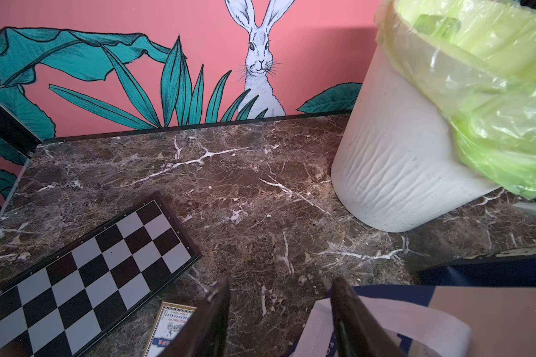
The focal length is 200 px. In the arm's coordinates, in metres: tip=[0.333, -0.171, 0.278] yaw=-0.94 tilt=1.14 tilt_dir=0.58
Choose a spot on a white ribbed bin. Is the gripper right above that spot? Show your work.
White ribbed bin: pixel (402, 180)
Where the gripper would land: (257, 323)
Offset right in the picture ≈ 0.190 m
Offset up in the picture ≈ 0.148 m
Picture right, in the arm's axes = (cos(yaw), sin(yaw)) = (cos(-0.94), sin(-0.94)) = (0.590, -0.808)
Picture up, in the arm's axes = (-sin(yaw), cos(yaw)) = (0.808, 0.590)
Move = offset right × picture right + offset up × picture up = 0.190 × (0.590, -0.808) + 0.148 × (0.808, 0.590) = (0.232, -0.066) m
New position = tip + move = (0.333, -0.171) + (0.232, -0.066) = (0.565, -0.237) m
Distance to move = √(0.232² + (-0.066)²) = 0.241 m
Lined up (within 0.02 m)? 0.241 ≥ 0.02, so no
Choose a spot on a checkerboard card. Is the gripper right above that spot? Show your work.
Checkerboard card: pixel (60, 305)
Where the gripper would land: (257, 323)
Offset right in the picture ≈ -0.264 m
Offset up in the picture ≈ 0.015 m
Picture right, in the arm's axes = (cos(yaw), sin(yaw)) = (cos(-0.94), sin(-0.94)) = (0.590, -0.808)
Picture up, in the arm's axes = (-sin(yaw), cos(yaw)) = (0.808, 0.590)
Move = offset right × picture right + offset up × picture up = -0.264 × (0.590, -0.808) + 0.015 × (0.808, 0.590) = (-0.144, 0.222) m
New position = tip + move = (0.333, -0.171) + (-0.144, 0.222) = (0.189, 0.051) m
Distance to move = √((-0.144)² + 0.222²) = 0.265 m
Lined up (within 0.02 m)? 0.265 ≥ 0.02, so no
